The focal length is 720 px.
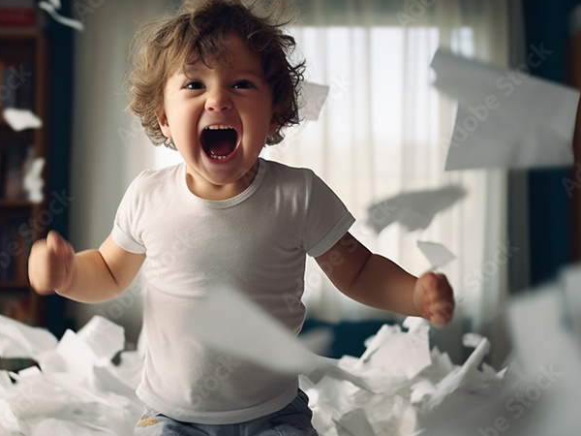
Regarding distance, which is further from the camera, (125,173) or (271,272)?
(125,173)

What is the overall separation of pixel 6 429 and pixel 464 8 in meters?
2.98

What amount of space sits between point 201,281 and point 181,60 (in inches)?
9.3

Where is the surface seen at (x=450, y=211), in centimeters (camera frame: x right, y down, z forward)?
(70, -3, 321)

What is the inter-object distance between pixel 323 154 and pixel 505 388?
247cm

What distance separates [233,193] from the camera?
2.62ft

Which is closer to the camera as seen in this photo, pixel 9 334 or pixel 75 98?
pixel 9 334

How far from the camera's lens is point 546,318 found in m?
0.71

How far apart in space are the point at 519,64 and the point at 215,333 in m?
2.97

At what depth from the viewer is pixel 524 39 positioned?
3384 mm

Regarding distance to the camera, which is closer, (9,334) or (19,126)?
(9,334)

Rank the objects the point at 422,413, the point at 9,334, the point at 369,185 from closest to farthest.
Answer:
the point at 422,413
the point at 9,334
the point at 369,185

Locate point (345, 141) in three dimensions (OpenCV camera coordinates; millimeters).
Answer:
(239, -336, 3214)

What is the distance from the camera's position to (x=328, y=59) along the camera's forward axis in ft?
10.5

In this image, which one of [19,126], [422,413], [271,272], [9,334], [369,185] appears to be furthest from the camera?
[369,185]

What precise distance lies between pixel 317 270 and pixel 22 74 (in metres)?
1.49

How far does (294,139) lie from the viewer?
293 centimetres

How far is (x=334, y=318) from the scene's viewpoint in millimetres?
3158

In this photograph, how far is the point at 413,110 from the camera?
10.7 ft

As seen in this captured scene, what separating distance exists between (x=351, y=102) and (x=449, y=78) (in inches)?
102

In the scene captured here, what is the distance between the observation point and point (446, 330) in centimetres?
312

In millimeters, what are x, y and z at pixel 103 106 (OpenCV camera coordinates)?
(-835, -499, 3147)

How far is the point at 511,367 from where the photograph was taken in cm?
86
